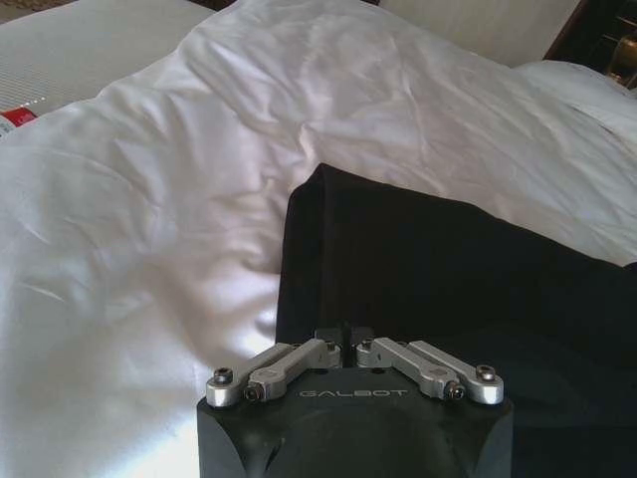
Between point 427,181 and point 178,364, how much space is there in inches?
15.11

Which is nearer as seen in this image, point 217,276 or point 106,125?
point 217,276

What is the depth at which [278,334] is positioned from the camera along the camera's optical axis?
26.0 centimetres

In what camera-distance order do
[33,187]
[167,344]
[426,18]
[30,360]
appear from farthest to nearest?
1. [426,18]
2. [33,187]
3. [167,344]
4. [30,360]

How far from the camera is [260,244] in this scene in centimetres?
31.9

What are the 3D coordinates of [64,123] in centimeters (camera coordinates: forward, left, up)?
(32.6, 21.4, 10.1)

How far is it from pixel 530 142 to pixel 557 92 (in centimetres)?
83.5

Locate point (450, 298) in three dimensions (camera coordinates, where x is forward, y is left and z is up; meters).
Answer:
(0.345, -0.114, -0.047)

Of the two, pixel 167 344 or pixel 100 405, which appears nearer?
pixel 100 405

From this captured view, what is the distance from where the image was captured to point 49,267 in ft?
0.724

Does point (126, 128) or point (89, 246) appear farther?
point (126, 128)

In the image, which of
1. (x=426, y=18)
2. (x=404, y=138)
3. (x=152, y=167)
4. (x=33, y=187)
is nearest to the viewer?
(x=33, y=187)

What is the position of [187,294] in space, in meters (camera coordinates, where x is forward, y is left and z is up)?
(0.270, 0.091, -0.034)

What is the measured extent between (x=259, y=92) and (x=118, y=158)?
0.888 ft

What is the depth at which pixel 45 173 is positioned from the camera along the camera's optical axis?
0.877 ft

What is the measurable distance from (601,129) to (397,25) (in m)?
0.717

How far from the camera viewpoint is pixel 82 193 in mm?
270

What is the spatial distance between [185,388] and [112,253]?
0.104 metres

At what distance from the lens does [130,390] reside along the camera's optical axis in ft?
0.648

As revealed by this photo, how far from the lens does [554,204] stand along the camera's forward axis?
608 millimetres

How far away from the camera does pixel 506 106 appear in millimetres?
934

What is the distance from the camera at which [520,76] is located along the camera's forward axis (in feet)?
4.783

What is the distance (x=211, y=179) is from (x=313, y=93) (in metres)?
0.285
